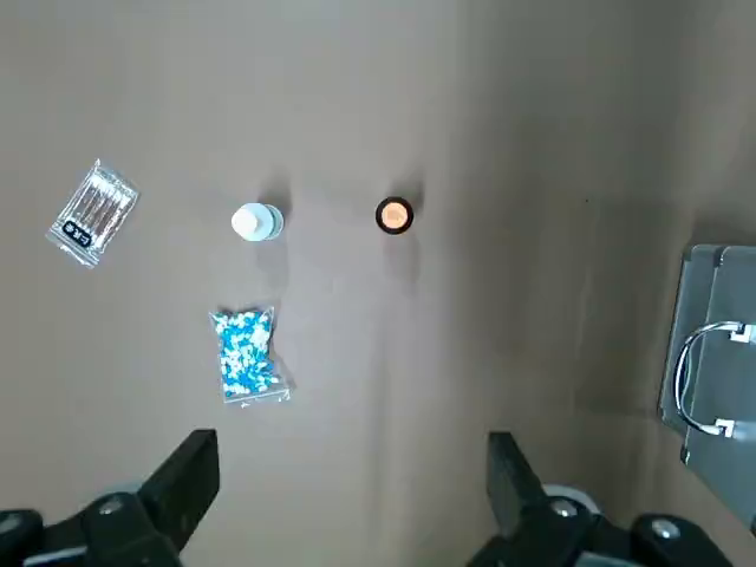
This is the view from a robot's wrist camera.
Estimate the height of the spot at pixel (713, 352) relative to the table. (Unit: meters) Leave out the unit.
0.15

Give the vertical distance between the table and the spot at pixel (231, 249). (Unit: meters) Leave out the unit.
0.00

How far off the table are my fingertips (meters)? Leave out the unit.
0.47

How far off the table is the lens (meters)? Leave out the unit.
0.61

